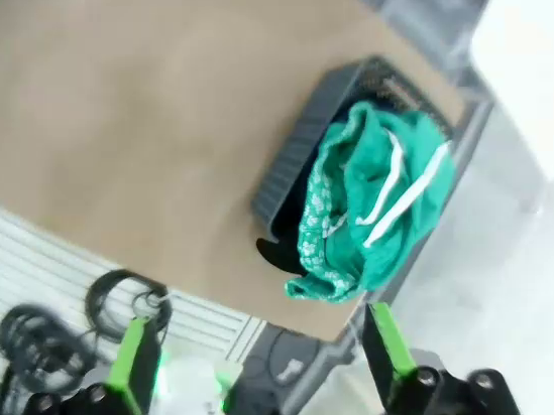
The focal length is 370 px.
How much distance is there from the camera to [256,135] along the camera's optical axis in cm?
57.7

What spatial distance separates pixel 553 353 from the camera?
1047mm

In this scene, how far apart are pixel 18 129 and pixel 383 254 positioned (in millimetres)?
543

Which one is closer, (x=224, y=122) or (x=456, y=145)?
(x=224, y=122)

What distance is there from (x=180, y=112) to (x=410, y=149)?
33.1 centimetres

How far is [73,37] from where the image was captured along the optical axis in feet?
1.447

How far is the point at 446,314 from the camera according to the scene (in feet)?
5.120

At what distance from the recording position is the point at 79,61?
455 mm

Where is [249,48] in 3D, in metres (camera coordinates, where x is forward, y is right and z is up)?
(0.538, -0.042, 0.249)

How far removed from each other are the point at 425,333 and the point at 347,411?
1.777ft

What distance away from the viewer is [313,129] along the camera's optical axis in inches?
20.51

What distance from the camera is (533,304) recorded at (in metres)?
1.223

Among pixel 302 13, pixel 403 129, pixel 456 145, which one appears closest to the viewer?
pixel 403 129

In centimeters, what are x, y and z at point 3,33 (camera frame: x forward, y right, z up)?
(39.5, -40.8, 26.8)

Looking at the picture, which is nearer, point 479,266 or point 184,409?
point 184,409

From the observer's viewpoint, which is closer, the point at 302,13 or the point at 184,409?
the point at 302,13

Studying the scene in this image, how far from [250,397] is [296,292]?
147.9 centimetres

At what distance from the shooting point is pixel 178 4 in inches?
18.99

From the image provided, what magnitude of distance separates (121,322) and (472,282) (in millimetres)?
1496

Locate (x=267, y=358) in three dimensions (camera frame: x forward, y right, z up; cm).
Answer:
(175.7, -4.7, -76.4)

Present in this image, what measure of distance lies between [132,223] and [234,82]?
269 mm

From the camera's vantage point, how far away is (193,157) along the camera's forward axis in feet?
1.808

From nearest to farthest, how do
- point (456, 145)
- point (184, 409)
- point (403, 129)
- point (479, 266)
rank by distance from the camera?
1. point (403, 129)
2. point (184, 409)
3. point (479, 266)
4. point (456, 145)
